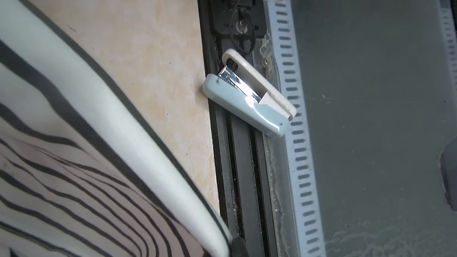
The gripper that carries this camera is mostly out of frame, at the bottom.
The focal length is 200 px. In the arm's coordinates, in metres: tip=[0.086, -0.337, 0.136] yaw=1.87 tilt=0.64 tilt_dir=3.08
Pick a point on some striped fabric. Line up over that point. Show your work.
Striped fabric: pixel (75, 211)
Where the gripper would land: (191, 206)
Error right in the image ~ -0.105 m
Error up in the image ~ 0.004 m
Image right, in the arm's axes = (cos(yaw), sin(yaw)) = (cos(1.87), sin(1.87)) = (-0.295, 0.956)
Image up, in the arm's axes = (-sin(yaw), cos(yaw)) = (-0.956, -0.295)
Move = error right * image right + error up * image up = -0.105 * (-0.295, 0.956) + 0.004 * (-0.956, -0.295) = (0.027, -0.102) m
New position = tip + move = (0.086, -0.337) + (0.027, -0.102) = (0.113, -0.439) m
Length of the move = sqrt(0.027**2 + (-0.102)**2) = 0.106 m
Already lined up (within 0.02 m)? 0.106 >= 0.02, so no
